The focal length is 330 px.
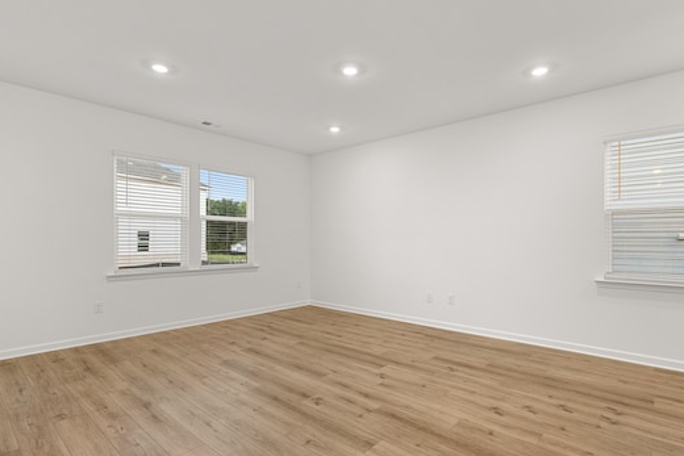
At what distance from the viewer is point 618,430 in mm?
1956

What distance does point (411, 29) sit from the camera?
2.57 meters

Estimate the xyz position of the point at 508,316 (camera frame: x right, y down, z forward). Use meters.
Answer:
(2.01, 1.07, 3.90)

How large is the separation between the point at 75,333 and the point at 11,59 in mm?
2750

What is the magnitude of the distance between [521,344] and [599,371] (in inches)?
33.1

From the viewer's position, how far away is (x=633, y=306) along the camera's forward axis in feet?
10.2

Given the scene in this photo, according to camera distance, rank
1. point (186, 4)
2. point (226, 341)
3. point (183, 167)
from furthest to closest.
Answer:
1. point (183, 167)
2. point (226, 341)
3. point (186, 4)

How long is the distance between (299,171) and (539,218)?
4.07 metres

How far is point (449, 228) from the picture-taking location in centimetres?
449

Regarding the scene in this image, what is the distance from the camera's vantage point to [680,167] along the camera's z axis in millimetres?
3006

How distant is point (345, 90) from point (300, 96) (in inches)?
20.4

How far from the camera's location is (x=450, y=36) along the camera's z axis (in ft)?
8.66

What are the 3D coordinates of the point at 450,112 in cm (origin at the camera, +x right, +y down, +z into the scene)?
(136, -142, 417)

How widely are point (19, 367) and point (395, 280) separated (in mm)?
4295

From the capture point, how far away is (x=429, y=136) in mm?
4782

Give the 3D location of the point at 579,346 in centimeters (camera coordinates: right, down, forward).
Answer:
(253, 126, 339)

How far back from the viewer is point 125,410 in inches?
91.8

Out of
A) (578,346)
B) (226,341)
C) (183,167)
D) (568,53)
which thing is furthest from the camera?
(183,167)

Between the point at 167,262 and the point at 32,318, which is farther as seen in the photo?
the point at 167,262

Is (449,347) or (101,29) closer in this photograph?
(101,29)

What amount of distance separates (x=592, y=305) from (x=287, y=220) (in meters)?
4.59

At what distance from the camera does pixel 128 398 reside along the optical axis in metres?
2.52

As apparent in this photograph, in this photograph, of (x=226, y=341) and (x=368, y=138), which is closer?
(x=226, y=341)
